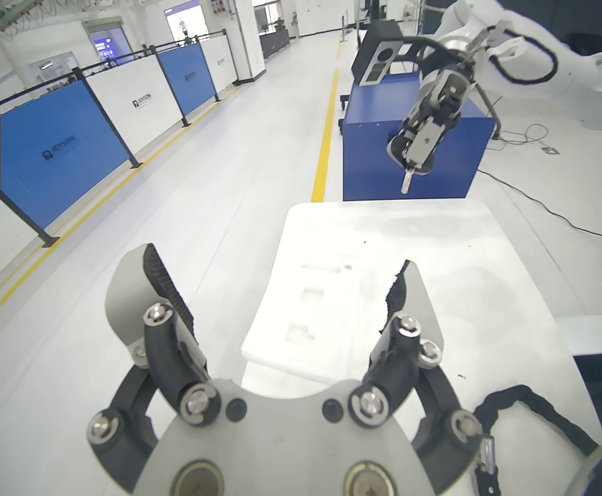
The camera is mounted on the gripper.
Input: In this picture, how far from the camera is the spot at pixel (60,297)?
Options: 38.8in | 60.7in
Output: 60.7in
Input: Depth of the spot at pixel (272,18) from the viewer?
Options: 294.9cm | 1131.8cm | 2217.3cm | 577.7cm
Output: 577.7cm
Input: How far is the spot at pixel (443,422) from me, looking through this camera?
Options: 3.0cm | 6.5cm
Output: 6.5cm
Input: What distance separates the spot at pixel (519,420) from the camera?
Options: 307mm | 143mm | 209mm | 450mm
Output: 307mm
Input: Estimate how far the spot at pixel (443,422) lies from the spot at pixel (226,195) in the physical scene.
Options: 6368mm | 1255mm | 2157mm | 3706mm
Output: 2157mm
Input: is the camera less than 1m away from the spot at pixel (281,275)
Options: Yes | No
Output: Yes
